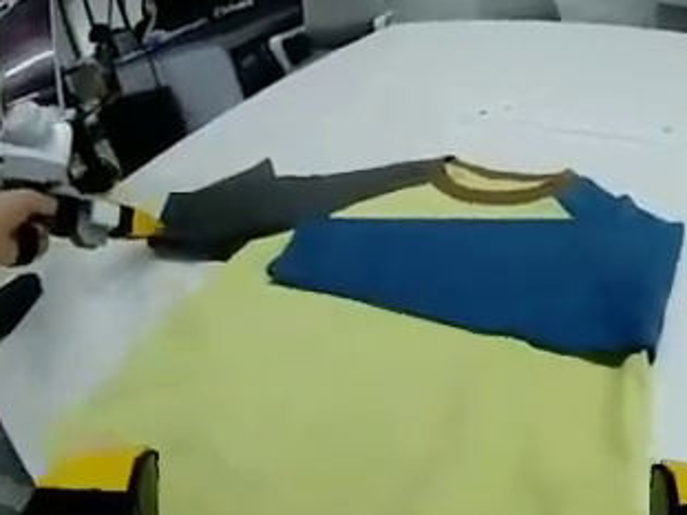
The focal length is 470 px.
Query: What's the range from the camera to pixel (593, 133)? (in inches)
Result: 17.6
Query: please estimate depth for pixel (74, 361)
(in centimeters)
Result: 35.7
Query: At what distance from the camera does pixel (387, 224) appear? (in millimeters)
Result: 389
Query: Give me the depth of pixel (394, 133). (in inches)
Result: 21.5
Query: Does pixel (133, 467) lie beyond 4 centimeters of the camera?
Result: yes
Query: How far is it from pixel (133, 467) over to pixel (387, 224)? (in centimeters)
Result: 32.1
